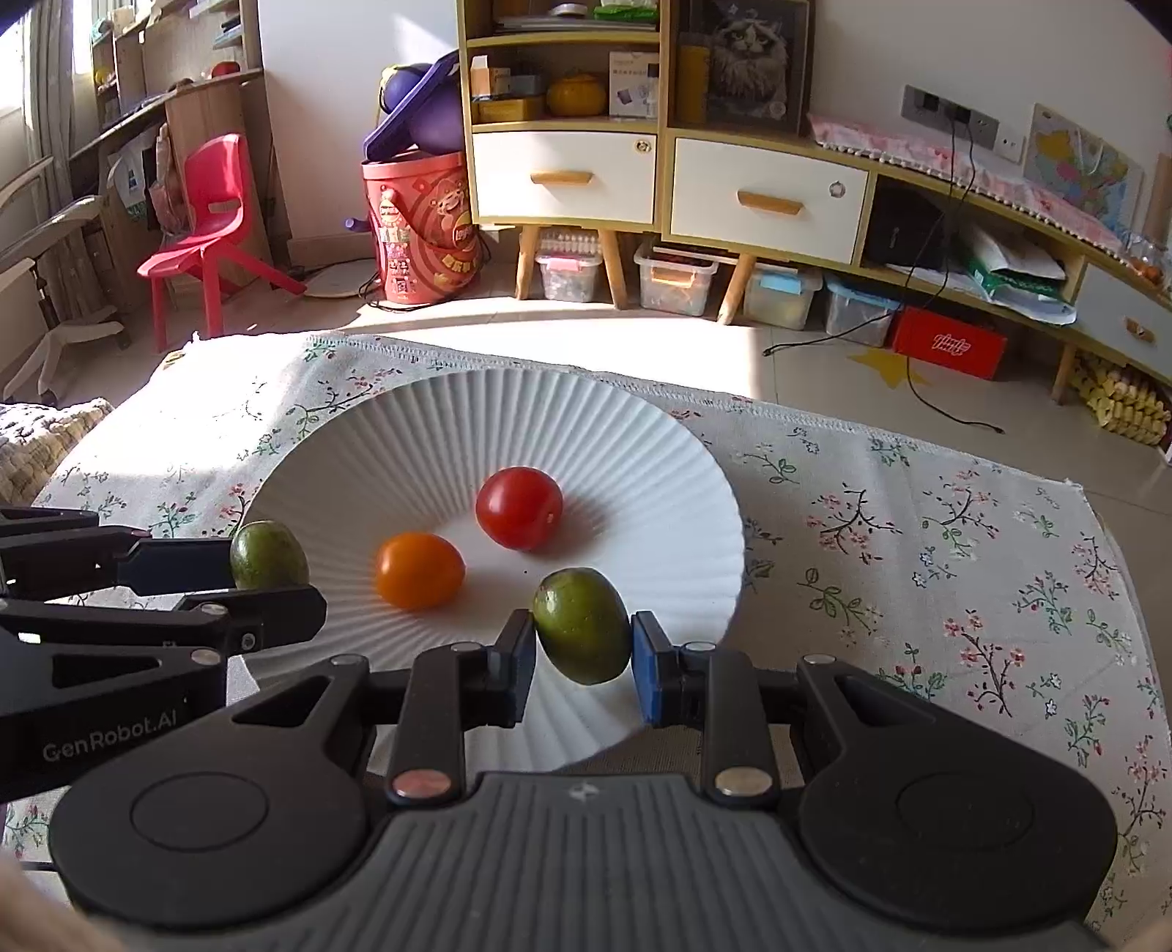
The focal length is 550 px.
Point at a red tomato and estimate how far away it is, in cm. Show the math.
Location: (518, 508)
Endpoints: (483, 484), (555, 529)
Size in pixels = sqrt((555 - 483)^2 + (529 - 484)^2) = 85 px
Actual size: about 3.7 cm
Depth = focal length * actual size / size in pixels = 550 * 3.7 / 85 = 23.9 cm
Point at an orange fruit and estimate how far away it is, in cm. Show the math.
Location: (419, 570)
Endpoints: (374, 567), (465, 577)
Size in pixels = sqrt((465 - 374)^2 + (577 - 567)^2) = 92 px
Actual size: about 3.8 cm
Depth = focal length * actual size / size in pixels = 550 * 3.8 / 92 = 22.7 cm
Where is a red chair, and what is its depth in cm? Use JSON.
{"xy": [209, 219], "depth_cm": 108.0}
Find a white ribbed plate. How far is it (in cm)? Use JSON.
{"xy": [645, 455], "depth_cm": 25.1}
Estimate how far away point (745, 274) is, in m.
1.009
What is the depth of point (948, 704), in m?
0.190
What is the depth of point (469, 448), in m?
0.271
